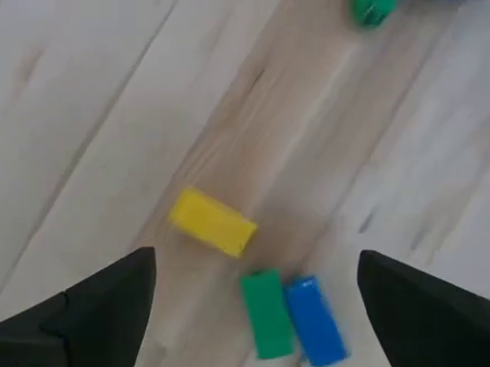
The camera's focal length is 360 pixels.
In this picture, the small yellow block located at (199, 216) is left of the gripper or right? Left.
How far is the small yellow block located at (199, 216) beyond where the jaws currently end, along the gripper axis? 2.1 in.
